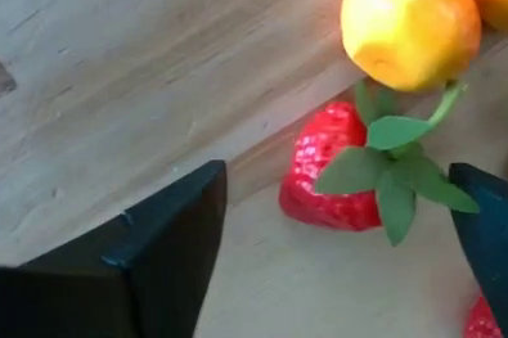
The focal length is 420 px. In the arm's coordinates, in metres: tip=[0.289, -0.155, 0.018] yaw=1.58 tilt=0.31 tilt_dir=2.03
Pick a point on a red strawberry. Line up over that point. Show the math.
Red strawberry: at (327, 184)
Spot straight below the gripper: (335, 182)
Error right in the picture ≈ -0.007 m
Error up in the picture ≈ 0.005 m
Picture right, in the arm's axes = (cos(yaw), sin(yaw)) = (cos(1.58), sin(1.58)) = (-0.009, 1.000)
Picture up, in the arm's axes = (-sin(yaw), cos(yaw)) = (-1.000, -0.009)
Move = error right * picture right + error up * picture up = -0.007 * (-0.009, 1.000) + 0.005 * (-1.000, -0.009) = (-0.005, -0.007) m
Goal = tip + move = (0.289, -0.155) + (-0.005, -0.007) = (0.284, -0.162) m
Distance to move = sqrt((-0.005)^2 + (-0.007)^2) = 0.009 m
Already lined up (within 0.02 m)? 0.009 < 0.02, so yes
